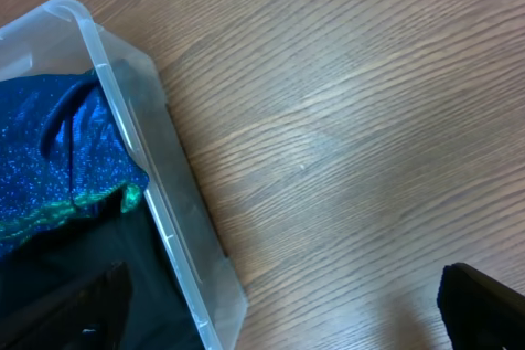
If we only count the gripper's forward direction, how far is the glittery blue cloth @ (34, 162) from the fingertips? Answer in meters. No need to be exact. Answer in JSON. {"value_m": 0.23}
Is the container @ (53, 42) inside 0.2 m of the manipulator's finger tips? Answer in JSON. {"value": false}
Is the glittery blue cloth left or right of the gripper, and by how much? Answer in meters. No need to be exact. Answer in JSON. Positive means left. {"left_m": 0.24}
